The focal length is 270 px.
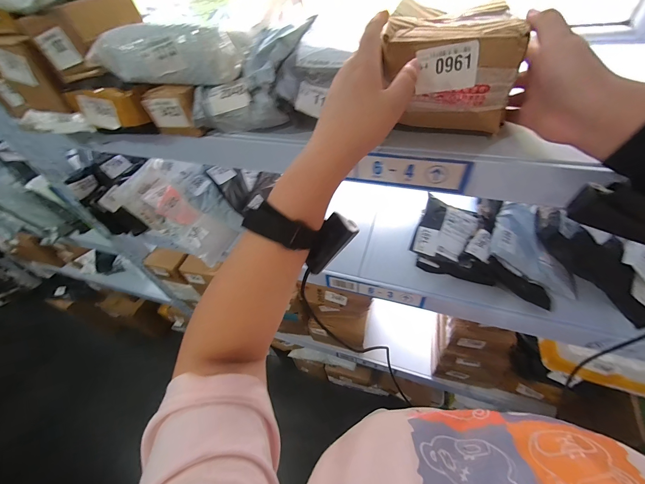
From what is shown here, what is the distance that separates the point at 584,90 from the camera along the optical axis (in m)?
0.22

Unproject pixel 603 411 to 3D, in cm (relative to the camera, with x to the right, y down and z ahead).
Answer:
(65.9, 39.8, 64.0)

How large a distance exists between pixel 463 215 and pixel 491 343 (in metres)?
0.33

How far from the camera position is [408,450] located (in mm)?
220

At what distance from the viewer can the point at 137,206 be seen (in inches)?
26.93

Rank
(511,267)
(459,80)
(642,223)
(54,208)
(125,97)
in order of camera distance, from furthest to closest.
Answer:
(54,208) → (511,267) → (125,97) → (459,80) → (642,223)

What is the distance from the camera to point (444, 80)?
28.2 cm

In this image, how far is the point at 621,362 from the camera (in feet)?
1.74

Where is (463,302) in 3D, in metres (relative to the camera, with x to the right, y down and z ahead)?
(0.278, 0.120, 0.537)

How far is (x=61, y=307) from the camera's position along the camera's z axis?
4.770 ft

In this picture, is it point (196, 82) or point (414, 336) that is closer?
point (196, 82)

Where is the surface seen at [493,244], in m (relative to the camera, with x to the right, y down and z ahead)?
(0.320, 0.005, 0.509)

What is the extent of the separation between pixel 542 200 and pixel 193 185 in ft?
2.06

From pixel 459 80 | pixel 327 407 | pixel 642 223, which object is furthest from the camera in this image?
pixel 327 407

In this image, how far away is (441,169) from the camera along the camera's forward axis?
1.070ft

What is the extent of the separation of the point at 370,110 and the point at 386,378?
4.168 ft

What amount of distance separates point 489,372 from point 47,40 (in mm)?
1120

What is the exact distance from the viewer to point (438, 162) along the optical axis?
322mm

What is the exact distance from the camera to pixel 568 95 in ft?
0.75

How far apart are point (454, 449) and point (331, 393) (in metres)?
1.60

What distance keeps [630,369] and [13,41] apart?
1173mm

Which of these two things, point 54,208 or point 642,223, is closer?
point 642,223

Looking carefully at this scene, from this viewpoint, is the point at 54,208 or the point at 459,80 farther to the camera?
the point at 54,208
